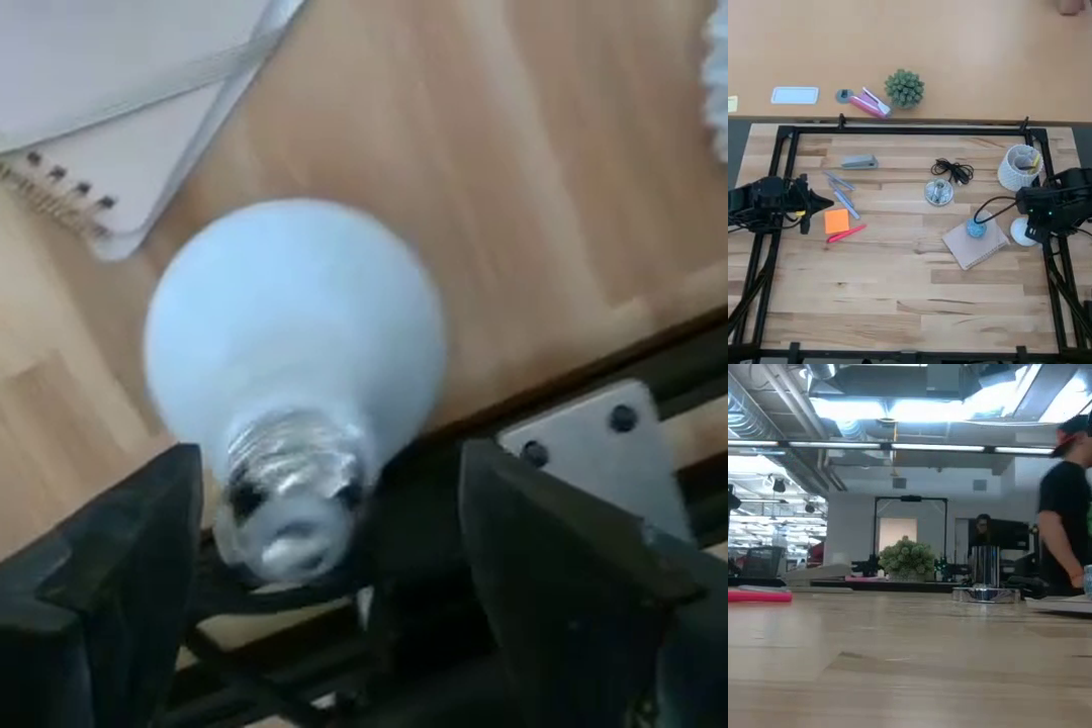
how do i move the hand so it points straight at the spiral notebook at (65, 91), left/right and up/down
7.0 centimetres to the left; 6.2 centimetres up
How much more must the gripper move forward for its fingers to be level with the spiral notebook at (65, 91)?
approximately 11.1 centimetres
